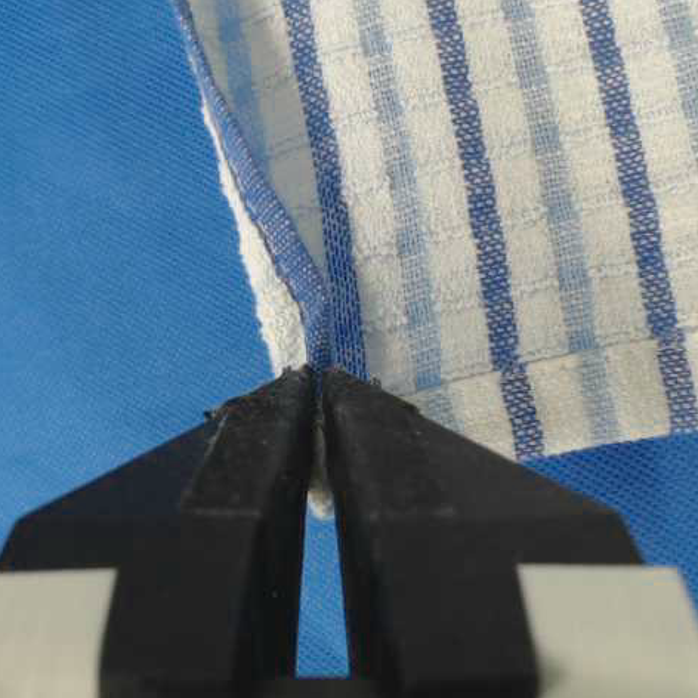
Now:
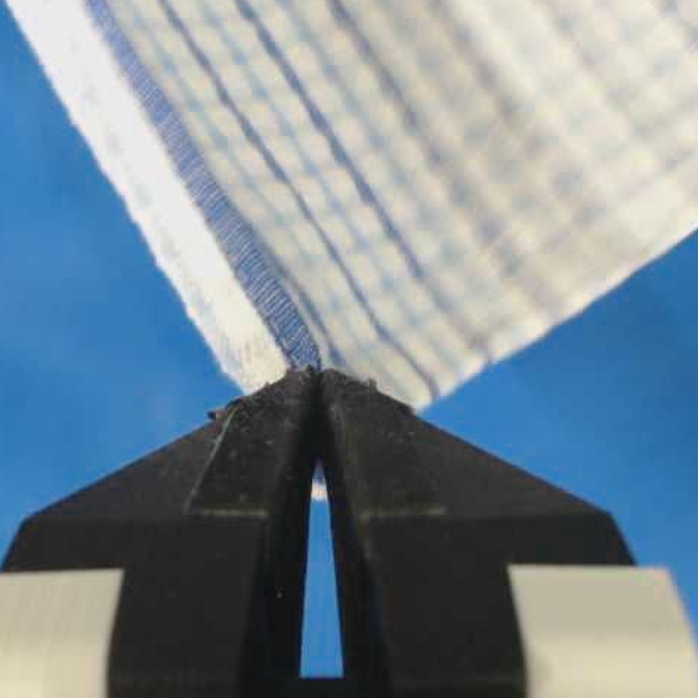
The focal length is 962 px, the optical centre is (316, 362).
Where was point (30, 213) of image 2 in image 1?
out of view
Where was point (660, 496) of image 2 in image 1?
out of view
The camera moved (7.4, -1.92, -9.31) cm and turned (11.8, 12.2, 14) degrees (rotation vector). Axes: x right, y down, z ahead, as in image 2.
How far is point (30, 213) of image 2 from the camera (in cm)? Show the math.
Same point in image 1: out of view, so can't triangulate
Depth by eye ≈ 29.5 cm
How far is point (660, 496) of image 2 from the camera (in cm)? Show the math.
Same point in image 1: out of view, so can't triangulate
Depth by eye ≈ 26.1 cm
